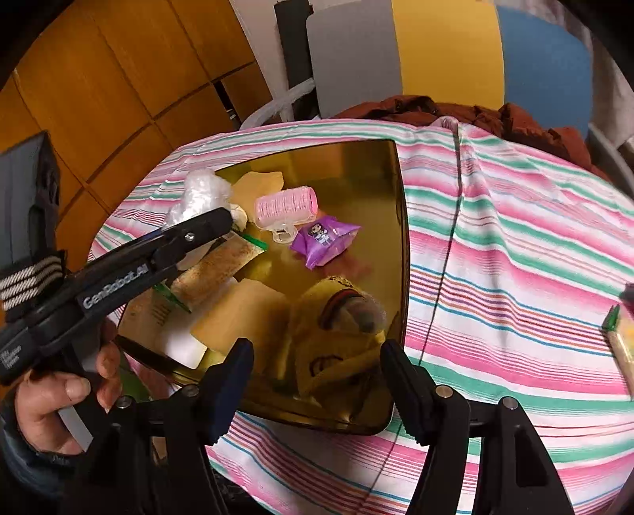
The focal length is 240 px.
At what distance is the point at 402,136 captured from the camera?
1.075ft

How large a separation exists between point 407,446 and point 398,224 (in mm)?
197

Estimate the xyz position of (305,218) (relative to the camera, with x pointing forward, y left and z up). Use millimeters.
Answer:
(244, 10, 61)

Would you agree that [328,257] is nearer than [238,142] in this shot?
Yes

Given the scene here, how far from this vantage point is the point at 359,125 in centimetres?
37.3

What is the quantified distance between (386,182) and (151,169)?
3.161 ft

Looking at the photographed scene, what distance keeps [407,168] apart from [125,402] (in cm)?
34.2

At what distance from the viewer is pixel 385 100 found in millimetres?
513

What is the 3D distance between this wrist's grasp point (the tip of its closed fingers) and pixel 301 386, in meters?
0.032

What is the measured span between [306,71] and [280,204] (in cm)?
101.4

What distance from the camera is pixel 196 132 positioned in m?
0.887

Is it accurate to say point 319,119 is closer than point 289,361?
No

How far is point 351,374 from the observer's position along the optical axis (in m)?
0.128

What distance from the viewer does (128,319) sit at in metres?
0.192

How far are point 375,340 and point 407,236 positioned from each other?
7.2 cm

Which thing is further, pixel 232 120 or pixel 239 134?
pixel 232 120

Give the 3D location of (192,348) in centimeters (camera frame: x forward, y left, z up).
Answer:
(18.5, 10.6, -6.1)

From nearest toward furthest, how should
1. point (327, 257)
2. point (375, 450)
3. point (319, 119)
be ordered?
point (375, 450) → point (327, 257) → point (319, 119)

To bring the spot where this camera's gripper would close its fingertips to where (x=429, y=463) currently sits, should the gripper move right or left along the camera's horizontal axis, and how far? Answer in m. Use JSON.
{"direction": "right", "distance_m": 0.029}

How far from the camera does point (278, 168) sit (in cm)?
30.1

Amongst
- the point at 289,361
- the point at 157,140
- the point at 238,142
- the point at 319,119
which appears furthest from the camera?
the point at 319,119

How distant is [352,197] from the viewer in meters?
0.271

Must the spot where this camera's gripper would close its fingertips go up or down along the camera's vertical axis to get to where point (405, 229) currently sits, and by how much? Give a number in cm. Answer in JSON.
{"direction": "up", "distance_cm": 7.0}

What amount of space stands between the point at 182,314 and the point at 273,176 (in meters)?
0.199

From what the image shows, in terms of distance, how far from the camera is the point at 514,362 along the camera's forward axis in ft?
0.434

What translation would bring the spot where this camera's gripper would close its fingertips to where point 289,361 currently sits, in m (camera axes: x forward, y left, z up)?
(0.053, 0.021, -0.028)

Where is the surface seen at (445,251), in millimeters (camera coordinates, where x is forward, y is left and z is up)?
(198, -117, 24)
